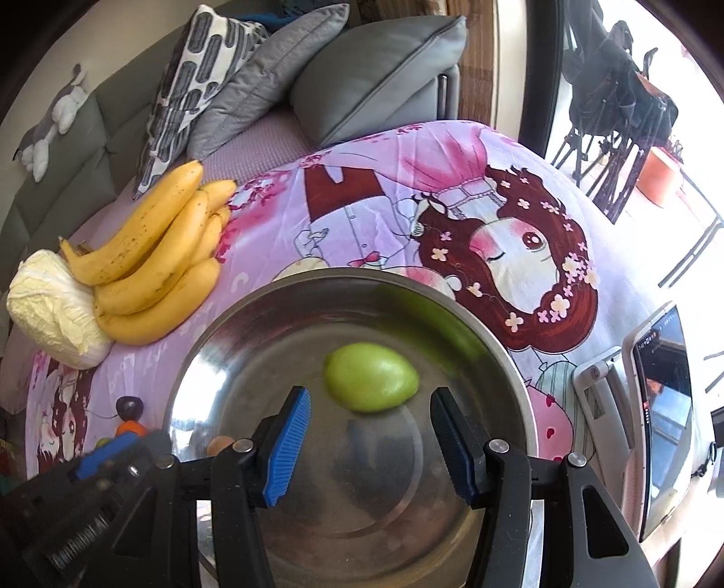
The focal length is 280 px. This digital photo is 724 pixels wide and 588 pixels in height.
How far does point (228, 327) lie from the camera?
7.19 inches

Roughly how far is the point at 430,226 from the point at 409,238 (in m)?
0.023

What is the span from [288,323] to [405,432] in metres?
0.111

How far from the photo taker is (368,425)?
0.167m

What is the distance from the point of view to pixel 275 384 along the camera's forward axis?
0.620 ft

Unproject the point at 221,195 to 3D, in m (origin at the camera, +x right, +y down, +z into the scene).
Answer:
(-0.154, -0.131, 0.243)

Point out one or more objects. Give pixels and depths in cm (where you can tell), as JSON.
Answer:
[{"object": "steel bowl", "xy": [271, 316], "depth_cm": 19.2}, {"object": "green fruit", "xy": [370, 381], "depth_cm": 14.9}, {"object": "cartoon-print bedsheet", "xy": [408, 162], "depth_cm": 28.3}, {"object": "stand", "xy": [609, 422]}]

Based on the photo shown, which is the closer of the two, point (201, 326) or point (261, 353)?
point (261, 353)

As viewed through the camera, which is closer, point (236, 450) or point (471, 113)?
point (236, 450)

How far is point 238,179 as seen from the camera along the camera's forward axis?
14.02 inches

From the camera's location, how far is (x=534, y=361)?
16.0 centimetres

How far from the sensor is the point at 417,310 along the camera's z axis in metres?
0.172

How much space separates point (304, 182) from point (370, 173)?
81mm

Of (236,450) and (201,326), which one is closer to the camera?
(236,450)

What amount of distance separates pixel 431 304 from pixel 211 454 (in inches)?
6.98

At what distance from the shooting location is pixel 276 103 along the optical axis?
15.94 inches

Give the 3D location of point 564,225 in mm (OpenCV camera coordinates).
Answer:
(185, -88, 201)

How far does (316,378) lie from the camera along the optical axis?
0.187 m
